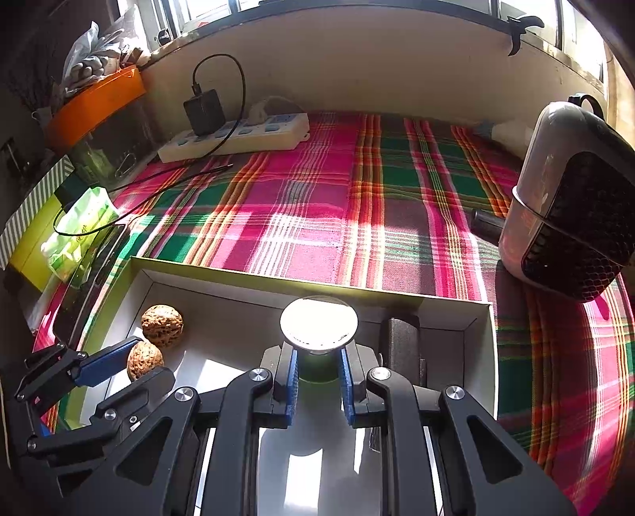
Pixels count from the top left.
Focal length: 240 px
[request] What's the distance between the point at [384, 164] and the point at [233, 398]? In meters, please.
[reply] About 0.249 m, straight-line.
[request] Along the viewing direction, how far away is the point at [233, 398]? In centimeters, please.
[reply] 6.5 cm.
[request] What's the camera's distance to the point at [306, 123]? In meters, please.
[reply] 0.294 m or so.
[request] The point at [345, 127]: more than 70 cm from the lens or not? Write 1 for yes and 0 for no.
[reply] 0
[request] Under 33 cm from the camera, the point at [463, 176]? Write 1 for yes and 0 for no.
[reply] 1
